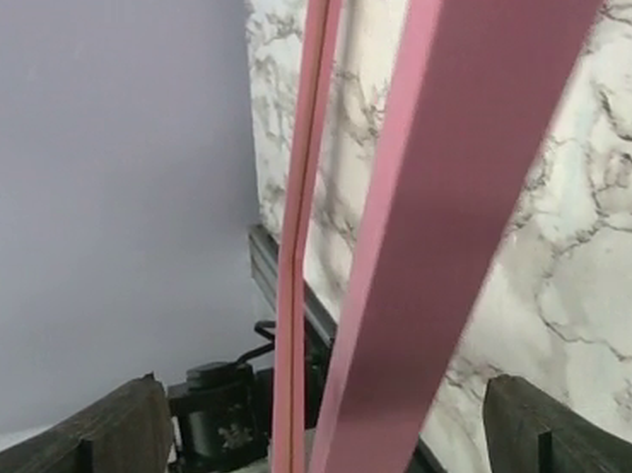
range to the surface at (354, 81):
44.7 cm.
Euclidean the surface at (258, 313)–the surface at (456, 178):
78.3 cm.
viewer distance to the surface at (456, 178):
11.4 cm.
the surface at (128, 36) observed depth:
72.2 cm.
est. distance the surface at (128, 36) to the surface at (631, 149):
60.9 cm.
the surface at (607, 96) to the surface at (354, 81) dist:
23.6 cm.
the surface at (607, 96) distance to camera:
22.9 cm.
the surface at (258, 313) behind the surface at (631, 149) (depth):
66.1 cm.
